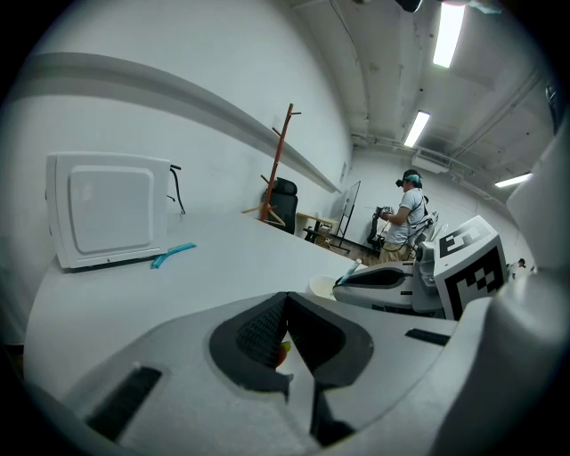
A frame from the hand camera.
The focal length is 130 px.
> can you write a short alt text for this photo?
a fisheye view from a robot gripper over a white table, with a person wearing a headset in the background.
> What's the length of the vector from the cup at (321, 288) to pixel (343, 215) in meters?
I get 4.07 meters.
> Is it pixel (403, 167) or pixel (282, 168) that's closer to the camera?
Pixel (282, 168) is nearer the lens.
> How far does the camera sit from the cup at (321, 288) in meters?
It's about 0.24 meters away.
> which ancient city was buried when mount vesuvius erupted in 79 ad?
pompeii
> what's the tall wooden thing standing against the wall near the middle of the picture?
a coat rack
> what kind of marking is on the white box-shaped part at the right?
it has black-and-white square marker patterns, like fiducial tags.
